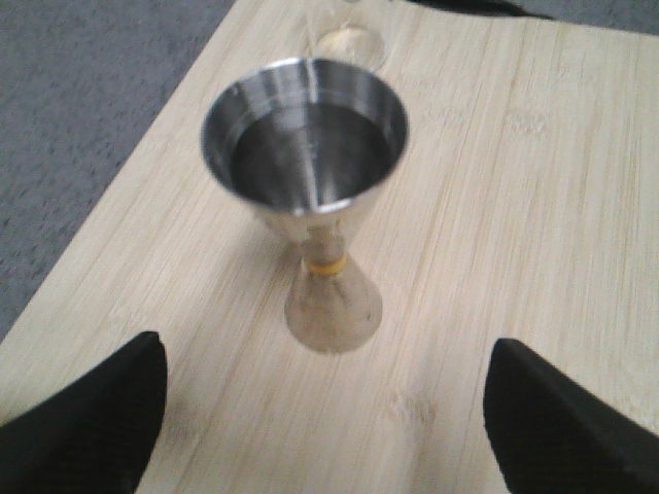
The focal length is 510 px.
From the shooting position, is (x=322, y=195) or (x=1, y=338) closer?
(x=322, y=195)

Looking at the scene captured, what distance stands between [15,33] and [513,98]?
0.323 m

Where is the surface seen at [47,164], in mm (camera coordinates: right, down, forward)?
(-156, -35, 284)

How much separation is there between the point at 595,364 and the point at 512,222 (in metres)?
0.067

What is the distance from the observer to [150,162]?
258 mm

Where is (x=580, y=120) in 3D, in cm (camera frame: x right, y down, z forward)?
(12.5, -5.3, 25.5)

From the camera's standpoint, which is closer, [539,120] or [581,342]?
[581,342]

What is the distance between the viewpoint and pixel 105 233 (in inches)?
9.38

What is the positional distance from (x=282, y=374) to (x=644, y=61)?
246 millimetres

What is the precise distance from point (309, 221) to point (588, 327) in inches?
5.73

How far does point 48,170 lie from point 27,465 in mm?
253

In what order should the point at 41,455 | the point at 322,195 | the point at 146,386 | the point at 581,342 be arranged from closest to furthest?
the point at 41,455 < the point at 146,386 < the point at 322,195 < the point at 581,342

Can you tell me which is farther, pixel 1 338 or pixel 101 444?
pixel 1 338

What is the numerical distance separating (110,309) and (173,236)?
0.041 m

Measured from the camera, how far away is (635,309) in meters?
0.205

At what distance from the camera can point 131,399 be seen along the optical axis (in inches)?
3.58

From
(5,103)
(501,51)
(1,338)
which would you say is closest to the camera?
(1,338)

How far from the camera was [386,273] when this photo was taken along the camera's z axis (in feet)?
0.727

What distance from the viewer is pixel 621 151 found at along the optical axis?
243 millimetres

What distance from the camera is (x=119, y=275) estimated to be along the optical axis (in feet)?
0.745

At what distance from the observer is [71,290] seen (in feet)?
0.733

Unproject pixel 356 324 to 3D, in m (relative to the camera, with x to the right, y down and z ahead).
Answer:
(0.011, 0.040, 0.208)

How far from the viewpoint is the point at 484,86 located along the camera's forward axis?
0.893 feet
